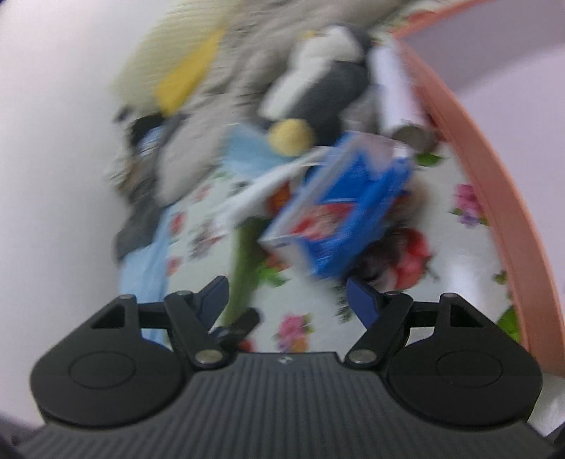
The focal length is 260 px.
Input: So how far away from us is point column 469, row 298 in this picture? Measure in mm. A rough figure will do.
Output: 187 millimetres.
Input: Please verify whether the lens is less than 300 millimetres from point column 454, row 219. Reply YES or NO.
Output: YES.
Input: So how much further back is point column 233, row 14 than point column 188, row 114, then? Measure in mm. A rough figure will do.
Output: 456 millimetres.
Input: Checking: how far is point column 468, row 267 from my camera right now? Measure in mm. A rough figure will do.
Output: 199 millimetres.
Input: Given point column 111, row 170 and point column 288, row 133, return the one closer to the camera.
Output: Point column 288, row 133.
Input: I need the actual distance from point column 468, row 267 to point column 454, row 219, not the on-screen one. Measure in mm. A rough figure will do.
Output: 53 millimetres.
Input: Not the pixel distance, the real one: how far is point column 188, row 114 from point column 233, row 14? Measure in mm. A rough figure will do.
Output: 1077 millimetres.
